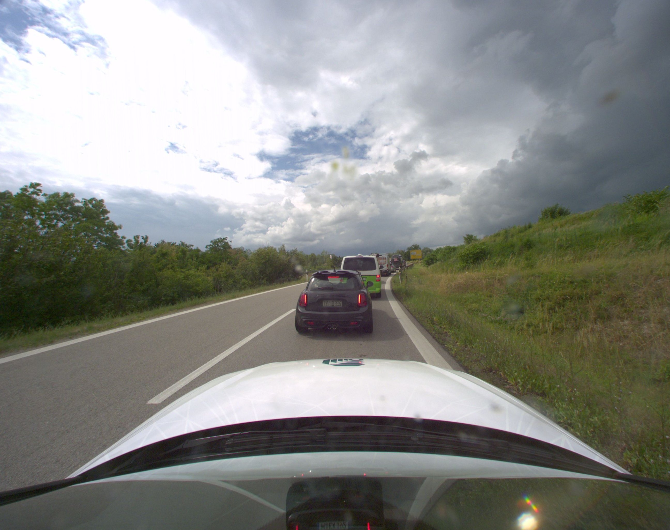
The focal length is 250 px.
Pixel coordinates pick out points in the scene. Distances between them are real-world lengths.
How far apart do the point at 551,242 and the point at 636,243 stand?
19.0 ft

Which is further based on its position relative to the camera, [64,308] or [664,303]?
[64,308]

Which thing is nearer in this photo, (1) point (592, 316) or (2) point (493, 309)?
(1) point (592, 316)

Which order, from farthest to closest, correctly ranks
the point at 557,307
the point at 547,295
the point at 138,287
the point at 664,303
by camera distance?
the point at 138,287, the point at 547,295, the point at 557,307, the point at 664,303

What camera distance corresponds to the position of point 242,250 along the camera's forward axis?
7731 cm

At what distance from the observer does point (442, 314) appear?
6.36 metres

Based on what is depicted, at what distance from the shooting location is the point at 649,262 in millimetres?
6898

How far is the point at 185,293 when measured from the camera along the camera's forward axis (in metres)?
16.2

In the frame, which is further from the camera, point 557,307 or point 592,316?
point 557,307

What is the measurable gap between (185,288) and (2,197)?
12273mm

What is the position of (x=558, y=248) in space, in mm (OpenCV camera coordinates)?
(13575, -905, 15557)

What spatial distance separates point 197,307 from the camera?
9622 mm

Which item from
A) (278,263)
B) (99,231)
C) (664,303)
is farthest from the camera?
(278,263)

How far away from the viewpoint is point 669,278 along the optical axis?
219 inches

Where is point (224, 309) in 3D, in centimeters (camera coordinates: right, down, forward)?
(-416, 164, 905)

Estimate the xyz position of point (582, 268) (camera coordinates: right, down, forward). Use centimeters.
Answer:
(822, 16, 848)

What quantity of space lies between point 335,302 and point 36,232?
12.0 meters

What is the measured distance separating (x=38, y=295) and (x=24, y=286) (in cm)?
111

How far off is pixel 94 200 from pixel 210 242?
58268mm

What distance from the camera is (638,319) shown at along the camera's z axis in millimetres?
5259

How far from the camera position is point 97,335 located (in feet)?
18.7

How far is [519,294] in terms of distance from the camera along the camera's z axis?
306 inches

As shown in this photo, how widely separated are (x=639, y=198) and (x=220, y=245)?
256 ft
